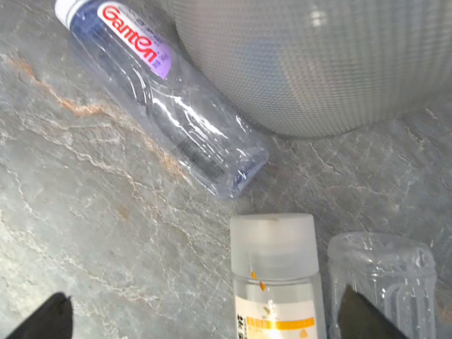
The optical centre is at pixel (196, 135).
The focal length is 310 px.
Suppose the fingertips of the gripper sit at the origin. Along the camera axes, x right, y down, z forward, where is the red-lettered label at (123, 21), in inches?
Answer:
(-2.1, -4.7, 4.6)
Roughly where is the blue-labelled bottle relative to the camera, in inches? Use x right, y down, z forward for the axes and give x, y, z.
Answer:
(-1.4, -1.2, 8.1)
